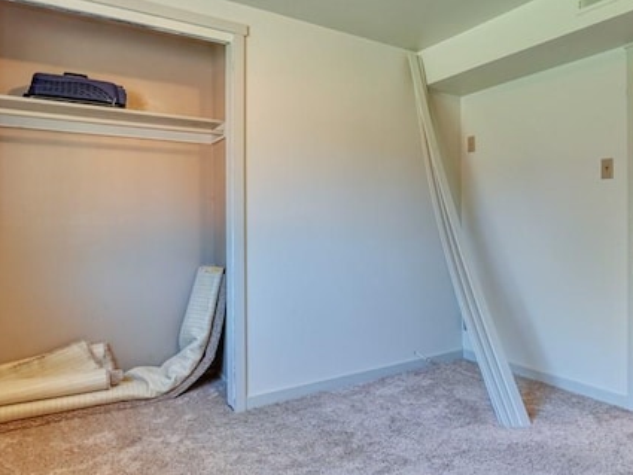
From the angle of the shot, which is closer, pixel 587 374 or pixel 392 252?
pixel 587 374

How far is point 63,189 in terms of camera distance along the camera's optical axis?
345 cm

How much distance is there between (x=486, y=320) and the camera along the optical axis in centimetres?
285

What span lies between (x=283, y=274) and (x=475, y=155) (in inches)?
69.5

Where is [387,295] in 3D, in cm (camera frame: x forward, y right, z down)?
(364, 52, 41)

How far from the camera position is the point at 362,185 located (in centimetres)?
353

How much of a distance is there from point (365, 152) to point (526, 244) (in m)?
1.30

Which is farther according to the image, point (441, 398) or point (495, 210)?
point (495, 210)

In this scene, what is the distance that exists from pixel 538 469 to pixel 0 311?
311 cm

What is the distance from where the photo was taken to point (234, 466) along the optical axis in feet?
7.78

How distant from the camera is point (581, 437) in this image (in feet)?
8.09

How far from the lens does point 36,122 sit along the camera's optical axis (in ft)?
10.9

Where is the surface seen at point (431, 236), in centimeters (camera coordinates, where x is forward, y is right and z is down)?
(384, 88, -1)

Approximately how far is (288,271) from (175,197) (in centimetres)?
108

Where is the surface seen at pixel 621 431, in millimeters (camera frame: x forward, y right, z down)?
(2513, 1577, 1003)

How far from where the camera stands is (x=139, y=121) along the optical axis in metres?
3.53

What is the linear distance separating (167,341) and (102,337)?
1.37 feet

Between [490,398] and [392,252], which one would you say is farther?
[392,252]

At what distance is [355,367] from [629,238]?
75.0 inches

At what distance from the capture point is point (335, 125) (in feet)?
11.2

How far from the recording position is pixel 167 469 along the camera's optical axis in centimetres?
238
